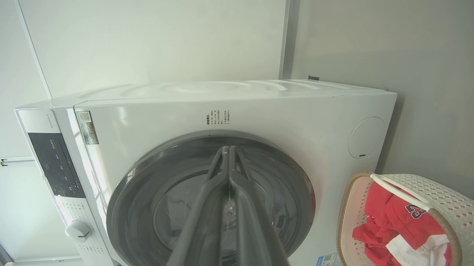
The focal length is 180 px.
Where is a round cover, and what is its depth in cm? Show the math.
Pixel: (366, 137)
Edges: (360, 158), (374, 116)
Apparent span = √((374 − 360)² + (158 − 116)²) = 44 px
True span ≈ 10.9 cm
Distance = focal length × true span / apparent span = 180 × 10.9 / 44 = 44.6 cm
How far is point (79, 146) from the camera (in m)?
0.367
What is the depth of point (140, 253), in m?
0.452
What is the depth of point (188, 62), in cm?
86.3
